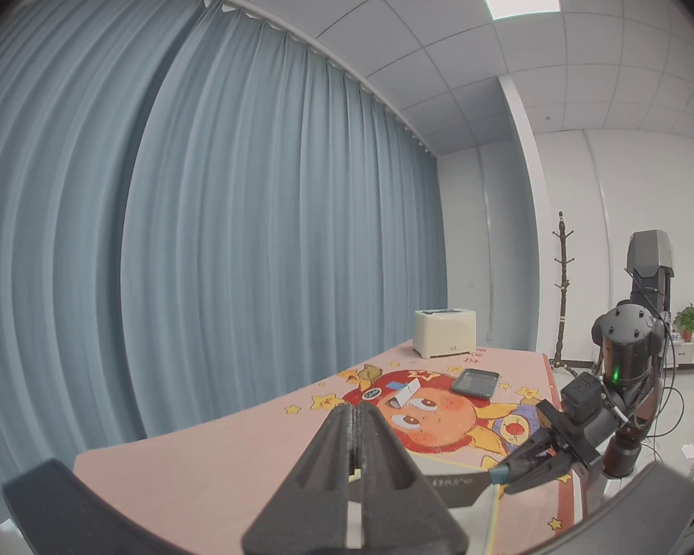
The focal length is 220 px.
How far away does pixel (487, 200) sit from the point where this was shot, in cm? around 240.1 cm
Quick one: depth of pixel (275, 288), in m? around 1.020 m
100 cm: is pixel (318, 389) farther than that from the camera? nope
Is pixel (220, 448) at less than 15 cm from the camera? nope
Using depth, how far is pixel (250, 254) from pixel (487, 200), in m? around 2.770 m
